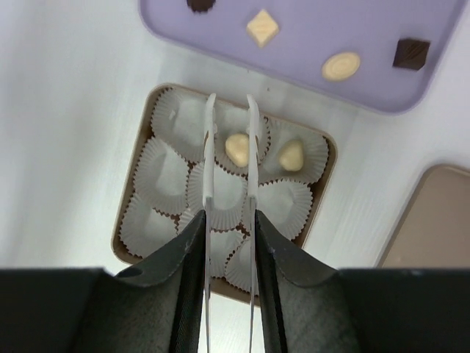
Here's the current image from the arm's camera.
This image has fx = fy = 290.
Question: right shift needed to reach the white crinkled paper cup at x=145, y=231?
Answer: no

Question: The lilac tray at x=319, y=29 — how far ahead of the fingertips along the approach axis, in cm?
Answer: 22.3 centimetres

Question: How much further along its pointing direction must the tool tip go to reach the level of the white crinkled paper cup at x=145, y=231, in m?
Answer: 0.083 metres

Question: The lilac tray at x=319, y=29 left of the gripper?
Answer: no

